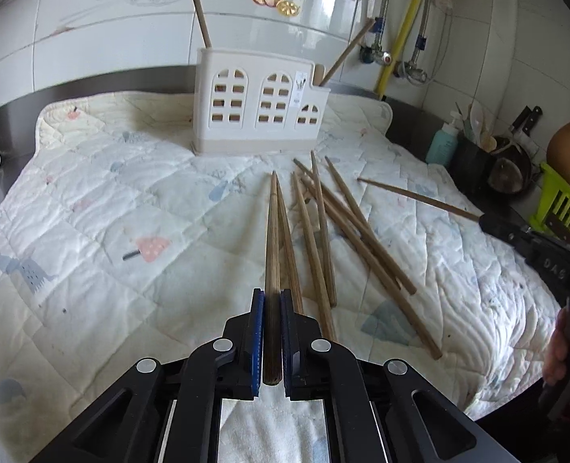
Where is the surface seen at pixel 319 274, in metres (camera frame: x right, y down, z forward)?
(0.025, 0.031, 0.178)

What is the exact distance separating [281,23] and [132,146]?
0.36 metres

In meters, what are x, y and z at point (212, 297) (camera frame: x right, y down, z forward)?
(-0.046, 0.043, 0.151)

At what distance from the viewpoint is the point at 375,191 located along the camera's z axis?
1.040ft

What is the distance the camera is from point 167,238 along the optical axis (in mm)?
180

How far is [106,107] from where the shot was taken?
0.30 meters

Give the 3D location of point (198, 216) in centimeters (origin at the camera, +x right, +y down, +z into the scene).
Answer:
(-7.5, -1.4, 20.9)

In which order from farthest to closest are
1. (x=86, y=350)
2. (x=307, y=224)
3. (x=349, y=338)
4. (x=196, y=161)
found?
1. (x=196, y=161)
2. (x=307, y=224)
3. (x=349, y=338)
4. (x=86, y=350)

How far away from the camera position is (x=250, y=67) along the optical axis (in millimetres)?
249

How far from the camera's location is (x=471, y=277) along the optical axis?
0.22 m

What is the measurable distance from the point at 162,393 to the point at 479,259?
0.35 meters

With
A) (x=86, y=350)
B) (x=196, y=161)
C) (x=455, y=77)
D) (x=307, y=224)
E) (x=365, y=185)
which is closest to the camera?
(x=86, y=350)

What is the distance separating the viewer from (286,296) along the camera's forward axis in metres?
0.12

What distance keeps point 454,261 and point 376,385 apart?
234mm

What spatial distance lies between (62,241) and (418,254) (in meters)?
0.34

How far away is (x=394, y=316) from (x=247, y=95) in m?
0.29

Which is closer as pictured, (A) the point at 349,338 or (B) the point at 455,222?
(A) the point at 349,338

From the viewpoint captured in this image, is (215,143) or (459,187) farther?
(459,187)

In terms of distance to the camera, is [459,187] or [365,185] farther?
[459,187]

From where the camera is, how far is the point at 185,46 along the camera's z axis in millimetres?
326

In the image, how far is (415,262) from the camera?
0.22m

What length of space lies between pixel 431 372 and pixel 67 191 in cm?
38.0

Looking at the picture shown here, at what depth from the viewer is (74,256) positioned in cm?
14.1
